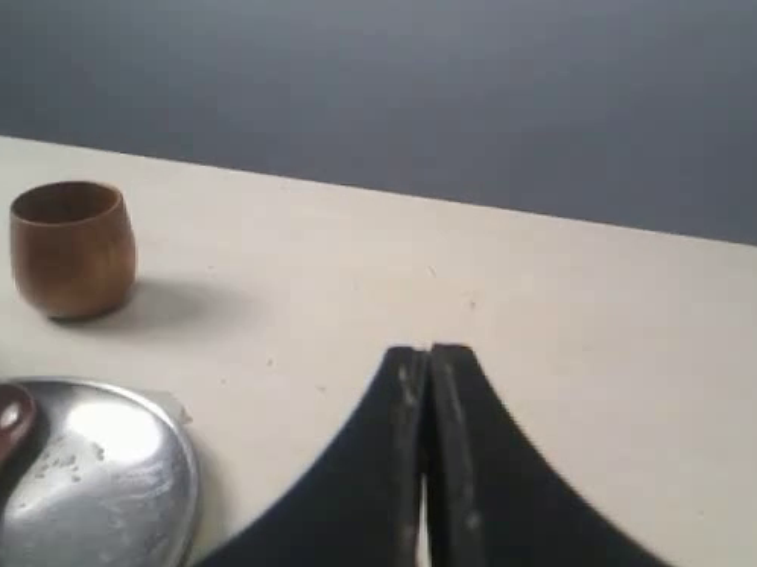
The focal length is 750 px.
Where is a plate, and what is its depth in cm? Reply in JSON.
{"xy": [90, 511], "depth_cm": 35.4}
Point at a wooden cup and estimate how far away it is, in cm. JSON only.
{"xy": [73, 243], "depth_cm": 46.2}
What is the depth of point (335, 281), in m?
0.56
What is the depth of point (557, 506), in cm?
7.4
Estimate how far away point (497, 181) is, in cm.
89.7
